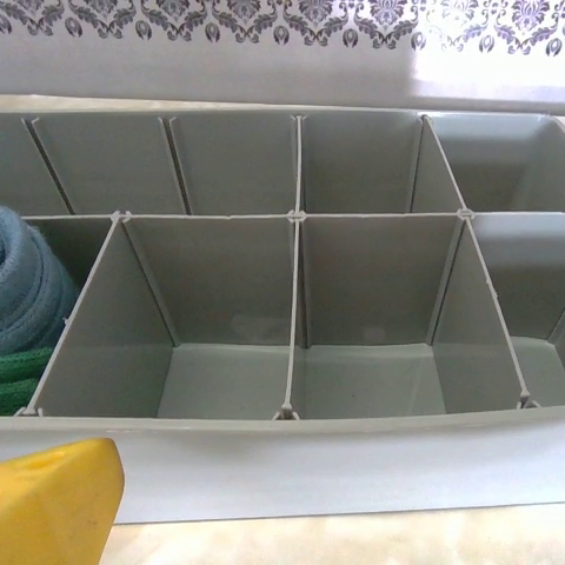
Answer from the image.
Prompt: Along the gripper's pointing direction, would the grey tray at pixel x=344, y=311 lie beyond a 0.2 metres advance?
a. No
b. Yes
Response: a

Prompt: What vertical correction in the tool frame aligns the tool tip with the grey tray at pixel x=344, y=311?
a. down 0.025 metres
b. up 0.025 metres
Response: a

